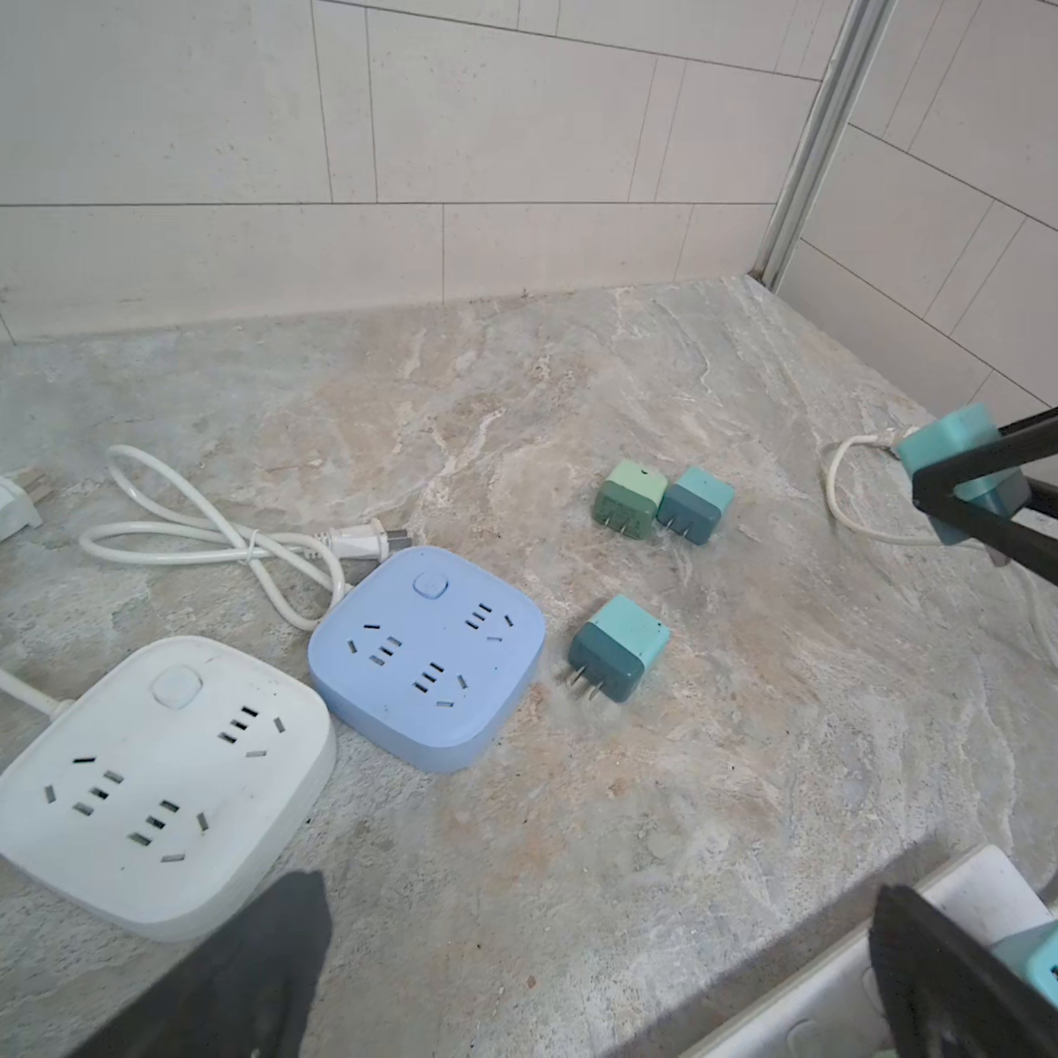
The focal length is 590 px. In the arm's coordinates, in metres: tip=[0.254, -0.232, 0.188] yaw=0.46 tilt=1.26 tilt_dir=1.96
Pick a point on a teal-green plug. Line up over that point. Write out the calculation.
Teal-green plug: pixel (622, 641)
Going straight down, the gripper lands: below the image
Gap right in the image ≈ 0.046 m
Gap up in the image ≈ 0.171 m
Image right, in the arm's axes = (cos(yaw), sin(yaw)) = (cos(0.46), sin(0.46)) = (0.896, 0.444)
Image up, in the arm's axes = (-sin(yaw), cos(yaw)) = (-0.444, 0.896)
Move = gap right × image right + gap up × image up = 0.046 × (0.896, 0.444) + 0.171 × (-0.444, 0.896) = (-0.035, 0.174) m
Target = tip + move = (0.254, -0.232) + (-0.035, 0.174) = (0.219, -0.058) m
Length of the move = √((-0.035)² + 0.174²) = 0.177 m
Lined up before the move (within 0.02 m)? 0.177 ≥ 0.02, so no
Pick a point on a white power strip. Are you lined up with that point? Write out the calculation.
White power strip: pixel (151, 806)
Going straight down, the gripper lands: below the image
Gap right in the image ≈ -0.141 m
Gap up in the image ≈ 0.069 m
Image right, in the arm's axes = (cos(yaw), sin(yaw)) = (cos(0.46), sin(0.46)) = (0.896, 0.444)
Image up, in the arm's axes = (-sin(yaw), cos(yaw)) = (-0.444, 0.896)
Move = gap right × image right + gap up × image up = -0.141 × (0.896, 0.444) + 0.069 × (-0.444, 0.896) = (-0.157, -0.001) m
Target = tip + move = (0.254, -0.232) + (-0.157, -0.001) = (0.097, -0.233) m
Length of the move = √((-0.157)² + (-0.001)²) = 0.157 m
Lined up (within 0.02 m)? 0.157 ≥ 0.02, so no
